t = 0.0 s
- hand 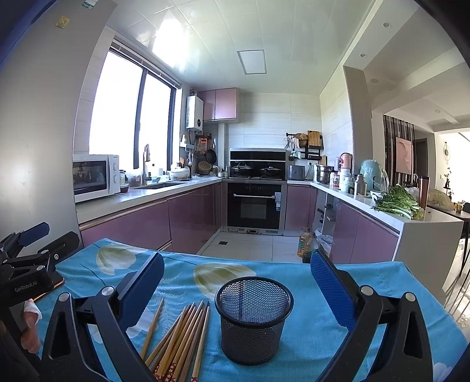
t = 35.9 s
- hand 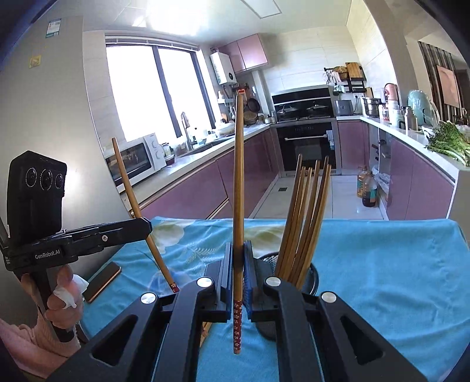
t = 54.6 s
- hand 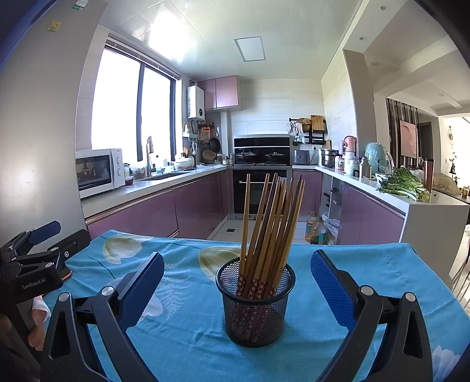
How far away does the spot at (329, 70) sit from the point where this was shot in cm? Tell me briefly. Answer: It's 177.8cm away.
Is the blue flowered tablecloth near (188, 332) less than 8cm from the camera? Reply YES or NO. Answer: NO
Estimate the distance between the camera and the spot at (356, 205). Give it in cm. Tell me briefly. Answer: Maybe 99.1cm.
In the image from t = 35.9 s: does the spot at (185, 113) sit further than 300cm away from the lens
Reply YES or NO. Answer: NO
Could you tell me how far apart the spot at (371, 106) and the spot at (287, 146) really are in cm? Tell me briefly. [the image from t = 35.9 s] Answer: Around 124.9cm, point to point.
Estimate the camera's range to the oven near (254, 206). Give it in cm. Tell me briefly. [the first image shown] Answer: I'd estimate 248.8cm.
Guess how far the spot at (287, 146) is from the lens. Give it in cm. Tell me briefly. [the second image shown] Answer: That's 227.4cm.
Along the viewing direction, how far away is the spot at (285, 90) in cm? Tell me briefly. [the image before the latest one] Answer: The spot at (285, 90) sits about 223.6cm away.
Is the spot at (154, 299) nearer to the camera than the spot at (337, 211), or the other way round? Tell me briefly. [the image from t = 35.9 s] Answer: The spot at (154, 299), I think.
